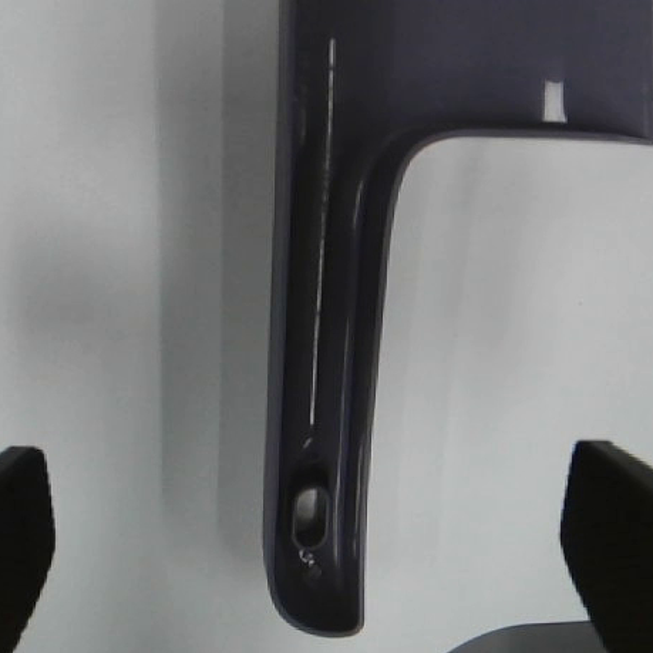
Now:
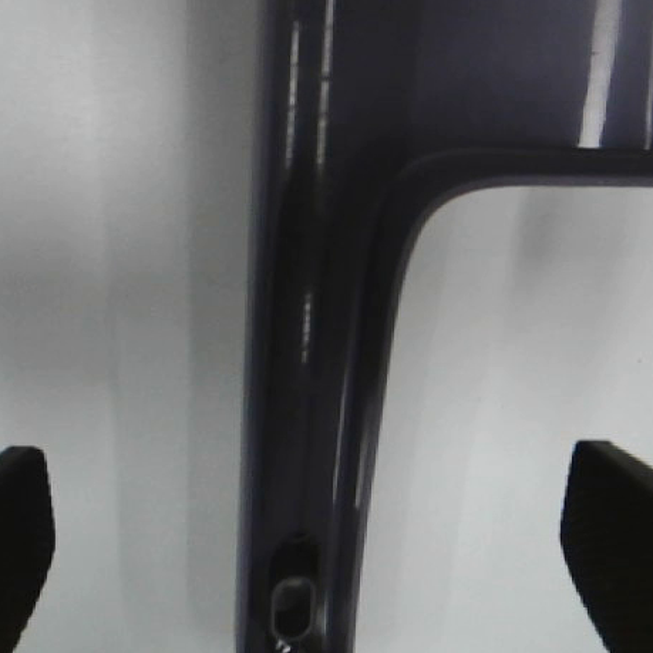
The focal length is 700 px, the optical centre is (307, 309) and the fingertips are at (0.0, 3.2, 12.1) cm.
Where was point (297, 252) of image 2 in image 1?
[308, 208]
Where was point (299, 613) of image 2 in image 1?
[314, 525]
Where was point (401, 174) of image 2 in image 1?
[385, 142]
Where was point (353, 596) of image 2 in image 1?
[358, 513]
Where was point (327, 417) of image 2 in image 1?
[331, 350]
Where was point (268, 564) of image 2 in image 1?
[287, 478]
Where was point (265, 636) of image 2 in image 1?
[286, 545]
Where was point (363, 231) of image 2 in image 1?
[360, 192]
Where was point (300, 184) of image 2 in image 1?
[312, 150]
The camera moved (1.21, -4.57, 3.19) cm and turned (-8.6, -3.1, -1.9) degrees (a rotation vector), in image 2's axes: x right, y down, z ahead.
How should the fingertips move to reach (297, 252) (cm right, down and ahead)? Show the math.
Same point in image 1: (308, 208)
Lens distortion: small
Without the rotation = (308, 208) rotated by (8.6, 3.1, 1.9) degrees = (352, 98)
Shift in y = 98 − 252 = -154 px
Pixels from centre = 98 − 309 = -211 px
Depth = (focal length × move down − pixels from centre × move ahead) ÷ shift = (700 × (-4.57) − (-211) × 3.19) ÷ (-154) = (-3199 − (-673.09)) ÷ (-154) = -2525.91 ÷ (-154) = 16.4 cm
Right of the camera = (x − centre x) × depth ÷ focal length = (297 − 307) × 16.4 ÷ 700 = -0.2 cm
Down from the camera = (y − centre y) × depth ÷ focal length = (252 − 309) × 16.4 ÷ 700 = -1.3 cm
Offset = (right, down, depth) − fingertips = (-0.2, -1.3, 16.4) − (0.0, 3.2, 12.1) = (-0.2, -4.5, 4.3) cm
Between the fingers? no
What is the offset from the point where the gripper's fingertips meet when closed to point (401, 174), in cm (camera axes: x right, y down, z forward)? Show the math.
Same point in image 1: (385, 142)
Lens distortion: small
Without the rotation = (385, 142) rotated by (8.6, 3.1, 1.9) degrees = (436, 28)
Shift in y = 28 − 174 = -146 px
Pixels from centre = 28 − 309 = -281 px
Depth = (focal length × move down − pixels from centre × move ahead) ÷ shift = (700 × (-4.57) − (-281) × 3.19) ÷ (-146) = (-3199 − (-896.39)) ÷ (-146) = -2302.61 ÷ (-146) = 15.8 cm
Right of the camera = (x − centre x) × depth ÷ focal length = (401 − 307) × 15.8 ÷ 700 = 2.1 cm
Down from the camera = (y − centre y) × depth ÷ focal length = (174 − 309) × 15.8 ÷ 700 = -3.0 cm
Offset = (right, down, depth) − fingertips = (2.1, -3.0, 15.8) − (0.0, 3.2, 12.1) = (2.1, -6.2, 3.7) cm
Between the fingers? no
